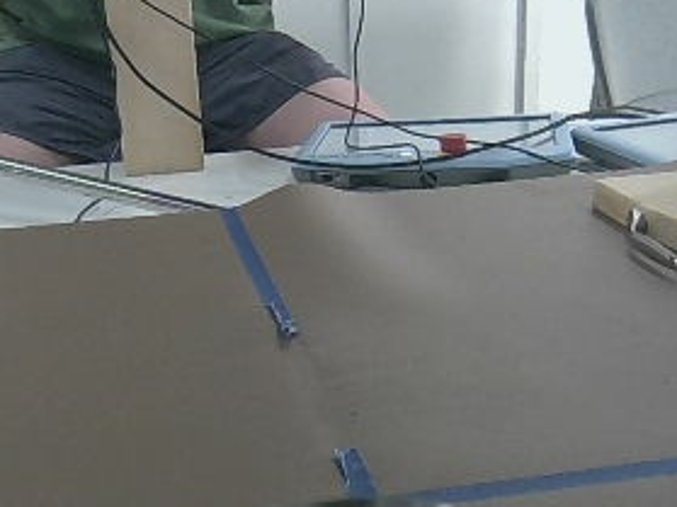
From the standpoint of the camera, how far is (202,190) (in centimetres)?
124.4

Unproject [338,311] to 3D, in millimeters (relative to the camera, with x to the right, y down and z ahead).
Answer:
(0, 28, 537)

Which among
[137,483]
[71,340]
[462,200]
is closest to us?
[137,483]

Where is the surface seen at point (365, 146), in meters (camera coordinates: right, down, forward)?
(0.029, -0.116, 1.267)

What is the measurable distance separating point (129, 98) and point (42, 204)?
0.558 ft

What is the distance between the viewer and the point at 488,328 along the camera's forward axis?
0.508m

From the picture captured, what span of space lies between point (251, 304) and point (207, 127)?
1086 mm

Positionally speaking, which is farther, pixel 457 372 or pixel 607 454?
pixel 457 372

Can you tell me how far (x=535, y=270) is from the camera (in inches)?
23.05

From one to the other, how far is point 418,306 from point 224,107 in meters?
1.094

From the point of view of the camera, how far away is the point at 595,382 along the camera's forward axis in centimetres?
44.7

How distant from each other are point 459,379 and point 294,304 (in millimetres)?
122

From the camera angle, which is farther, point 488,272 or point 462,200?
point 462,200

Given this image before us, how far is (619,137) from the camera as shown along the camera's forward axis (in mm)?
1246

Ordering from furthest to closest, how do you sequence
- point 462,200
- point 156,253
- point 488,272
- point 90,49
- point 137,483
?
point 90,49
point 462,200
point 156,253
point 488,272
point 137,483

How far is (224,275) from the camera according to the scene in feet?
1.966

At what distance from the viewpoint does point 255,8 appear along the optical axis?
1.721 meters

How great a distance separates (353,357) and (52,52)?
1.236 m

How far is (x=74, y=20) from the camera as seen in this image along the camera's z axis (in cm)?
162.4

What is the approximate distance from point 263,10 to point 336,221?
1108 mm

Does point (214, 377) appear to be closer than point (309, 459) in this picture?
No

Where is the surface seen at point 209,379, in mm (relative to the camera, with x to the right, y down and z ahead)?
(-54, 52, 465)

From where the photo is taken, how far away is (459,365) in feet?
1.538
